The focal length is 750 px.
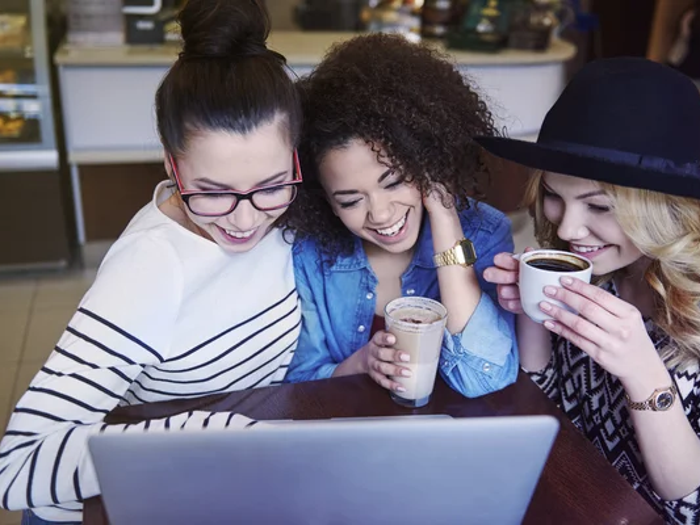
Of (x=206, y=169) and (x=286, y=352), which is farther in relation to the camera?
(x=286, y=352)

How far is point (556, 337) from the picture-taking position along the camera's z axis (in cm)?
152

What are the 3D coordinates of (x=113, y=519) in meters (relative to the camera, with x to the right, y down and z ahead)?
(-0.26, 0.29, 0.84)

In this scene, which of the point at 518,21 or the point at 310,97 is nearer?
the point at 310,97

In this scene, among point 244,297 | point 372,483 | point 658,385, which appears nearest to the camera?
point 372,483

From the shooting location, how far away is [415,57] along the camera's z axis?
1.47 metres

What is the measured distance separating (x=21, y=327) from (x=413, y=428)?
2.92 m

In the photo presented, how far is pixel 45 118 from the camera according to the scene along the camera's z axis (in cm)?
353

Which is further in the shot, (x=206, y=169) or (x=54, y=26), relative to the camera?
(x=54, y=26)

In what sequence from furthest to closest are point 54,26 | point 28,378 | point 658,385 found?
point 54,26 > point 28,378 > point 658,385

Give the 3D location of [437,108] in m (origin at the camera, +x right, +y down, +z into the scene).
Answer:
(0.17, -0.29, 1.42)

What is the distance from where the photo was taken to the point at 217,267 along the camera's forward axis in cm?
134

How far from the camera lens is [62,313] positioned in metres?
3.41

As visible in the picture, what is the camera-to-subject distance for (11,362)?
301cm

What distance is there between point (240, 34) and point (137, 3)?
2482 mm

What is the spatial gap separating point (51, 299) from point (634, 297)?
2.89 meters

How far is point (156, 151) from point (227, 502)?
2.93 m

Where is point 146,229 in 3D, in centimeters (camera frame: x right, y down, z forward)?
(-35, -6, 129)

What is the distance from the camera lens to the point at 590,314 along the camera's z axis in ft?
3.63

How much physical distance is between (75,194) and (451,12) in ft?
7.21

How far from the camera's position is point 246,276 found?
4.53 ft

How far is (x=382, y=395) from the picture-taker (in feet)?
4.30

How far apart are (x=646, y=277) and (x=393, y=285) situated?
20.5 inches
